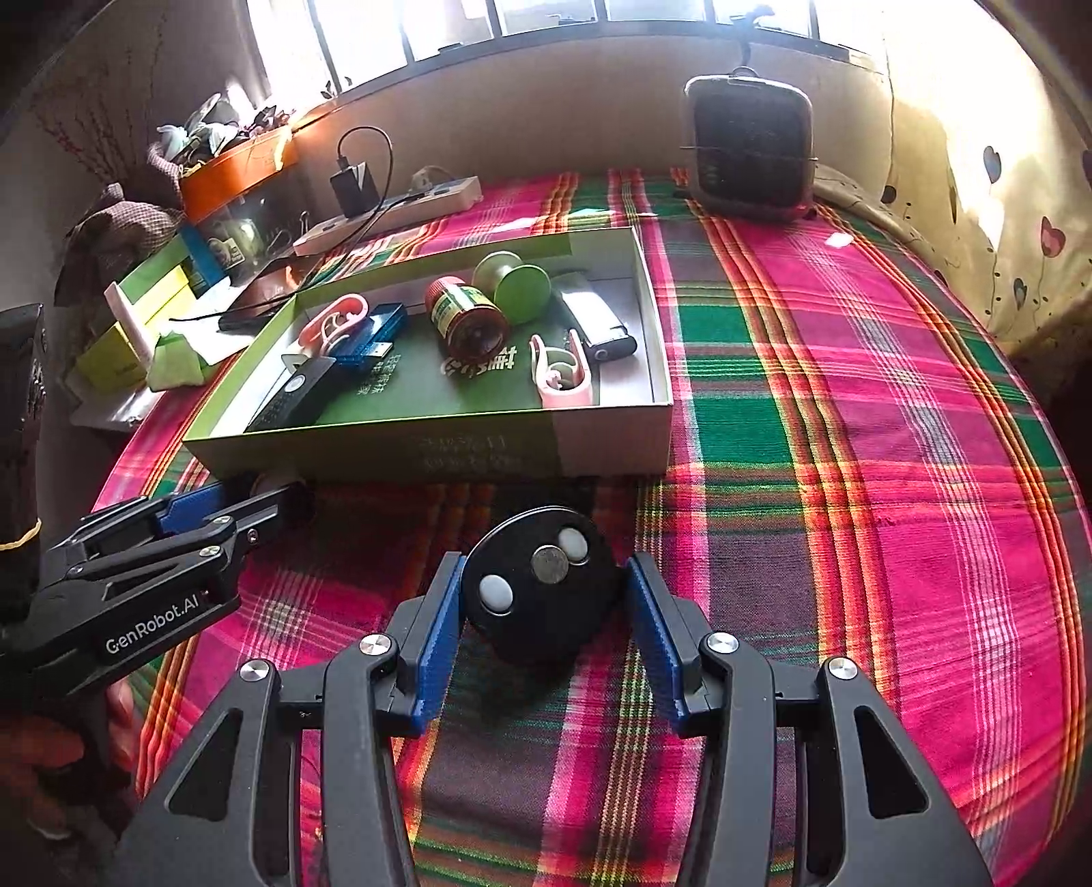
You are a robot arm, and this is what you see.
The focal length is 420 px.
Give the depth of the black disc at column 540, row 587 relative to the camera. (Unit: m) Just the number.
0.110
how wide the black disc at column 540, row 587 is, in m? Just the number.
0.043
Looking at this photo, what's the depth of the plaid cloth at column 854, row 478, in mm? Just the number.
129
